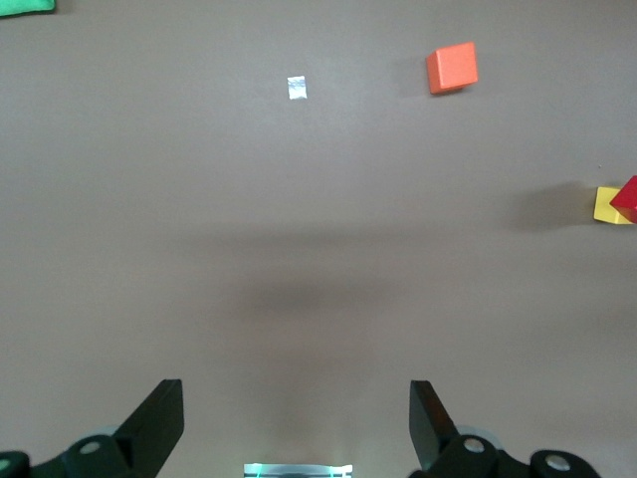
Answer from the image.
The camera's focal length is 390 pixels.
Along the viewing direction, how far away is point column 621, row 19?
It's about 52.5 cm away.
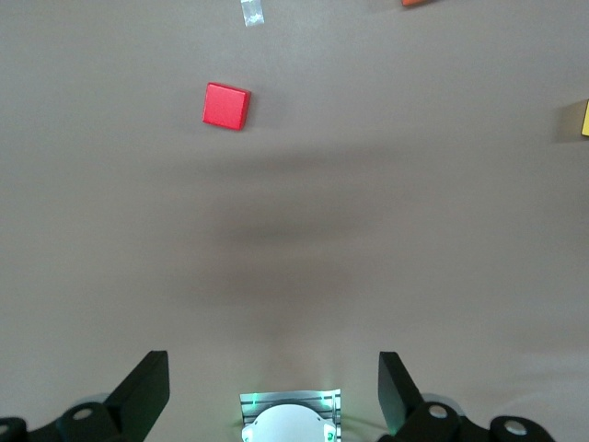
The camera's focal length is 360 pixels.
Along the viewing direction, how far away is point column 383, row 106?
It's about 49.3 cm away.
